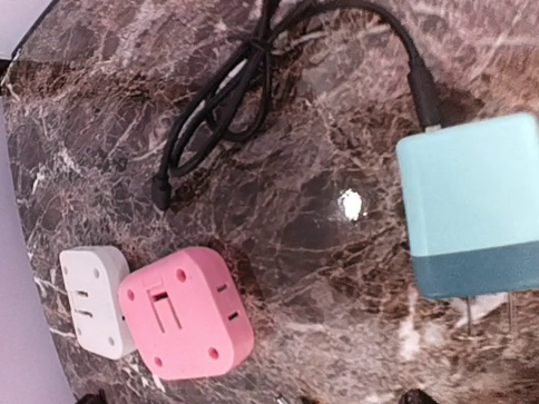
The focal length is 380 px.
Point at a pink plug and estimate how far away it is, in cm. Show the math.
Location: (183, 307)
Edges: (161, 259), (211, 376)
Size in pixels = sqrt((211 - 161)^2 + (376 - 259)^2) = 127 px
Actual size ≈ 5.6 cm
Distance from the camera = focal length * actual size / size in pixels = 380 * 5.6 / 127 = 16.8 cm
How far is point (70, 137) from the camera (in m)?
0.220
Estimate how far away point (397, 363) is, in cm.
12.7
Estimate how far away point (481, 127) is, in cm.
8.1
